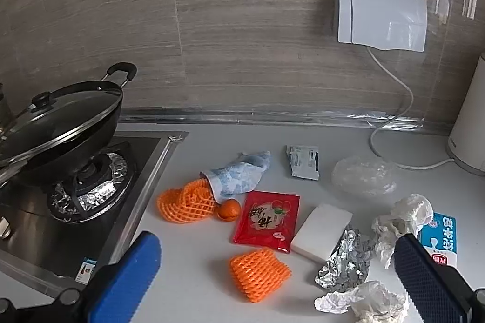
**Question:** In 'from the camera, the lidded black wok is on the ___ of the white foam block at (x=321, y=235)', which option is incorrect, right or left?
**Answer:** Right

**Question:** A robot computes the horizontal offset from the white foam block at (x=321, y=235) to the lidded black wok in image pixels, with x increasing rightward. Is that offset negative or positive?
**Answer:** Negative

